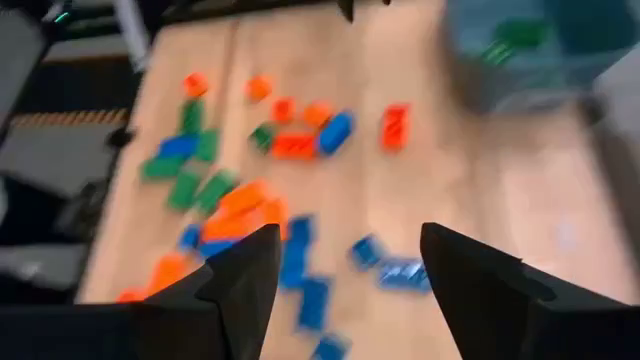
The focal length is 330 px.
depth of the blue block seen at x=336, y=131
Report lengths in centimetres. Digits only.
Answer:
46.8
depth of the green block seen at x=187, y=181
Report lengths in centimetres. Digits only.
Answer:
49.1
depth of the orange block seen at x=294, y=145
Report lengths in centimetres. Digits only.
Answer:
48.5
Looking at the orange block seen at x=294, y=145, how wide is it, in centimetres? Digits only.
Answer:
3.7
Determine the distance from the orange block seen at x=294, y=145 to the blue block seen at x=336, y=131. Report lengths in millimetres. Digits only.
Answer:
66
